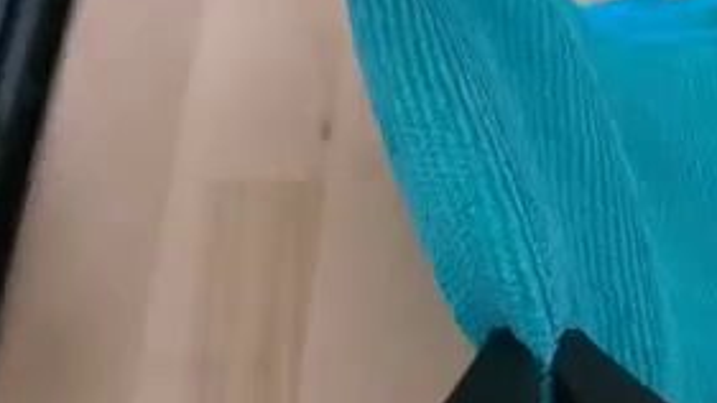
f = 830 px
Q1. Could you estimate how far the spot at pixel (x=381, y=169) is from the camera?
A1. 23.4 centimeters.

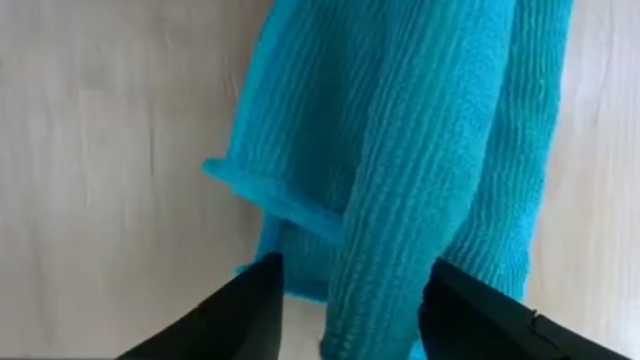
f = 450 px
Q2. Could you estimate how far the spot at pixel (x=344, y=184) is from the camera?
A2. 11.1 centimeters.

